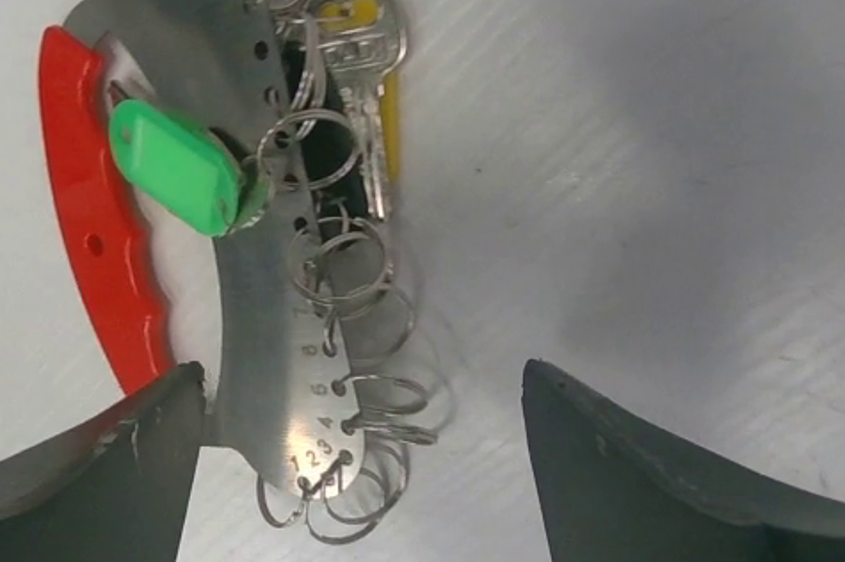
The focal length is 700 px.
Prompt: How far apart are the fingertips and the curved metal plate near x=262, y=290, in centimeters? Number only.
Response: 4.0

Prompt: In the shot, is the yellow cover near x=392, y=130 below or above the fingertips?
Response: above

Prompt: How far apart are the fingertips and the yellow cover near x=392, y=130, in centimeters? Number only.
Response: 5.8

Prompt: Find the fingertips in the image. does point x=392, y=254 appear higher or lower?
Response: higher

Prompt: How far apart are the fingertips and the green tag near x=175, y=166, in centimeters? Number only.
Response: 7.1

